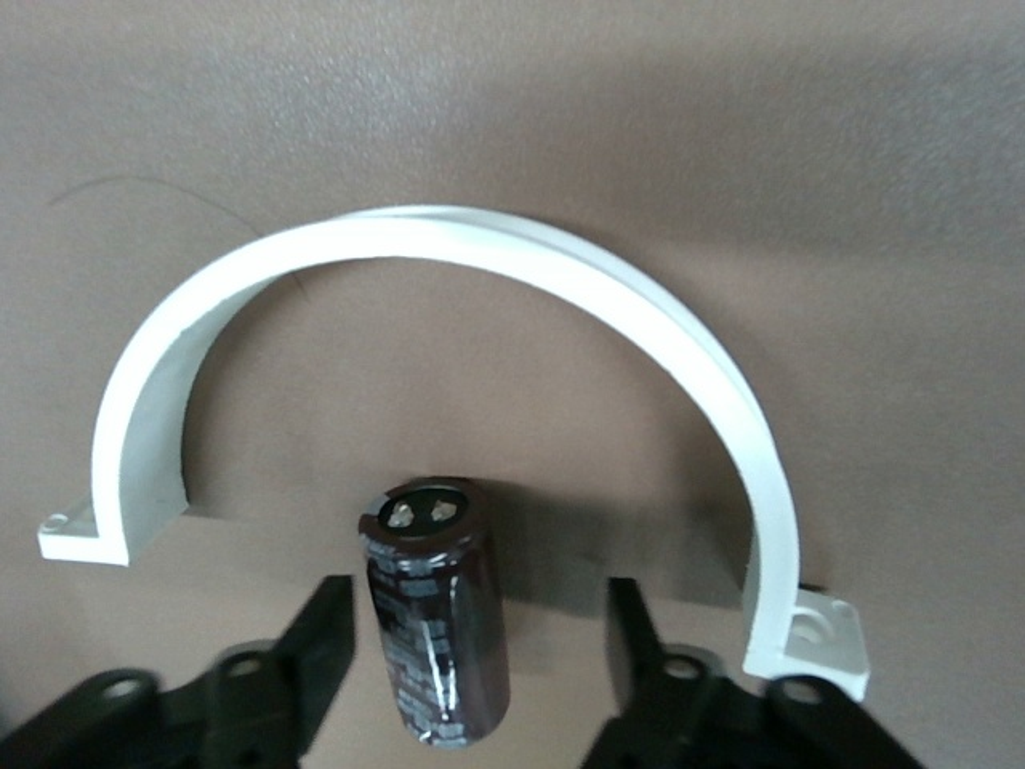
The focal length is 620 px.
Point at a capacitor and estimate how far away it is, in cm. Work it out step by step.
Location: (433, 604)
Endpoints: (378, 621), (501, 604)
Span in the image = √((501 - 378)² + (621 - 604)²) = 124 px
True span ≈ 2.9 cm
Distance from the camera = focal length · true span / span in the image = 620 · 2.9 / 124 = 14.5 cm
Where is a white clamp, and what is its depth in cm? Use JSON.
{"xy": [481, 258], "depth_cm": 10.7}
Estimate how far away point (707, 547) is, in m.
0.152
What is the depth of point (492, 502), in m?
0.157
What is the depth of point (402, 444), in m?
0.154
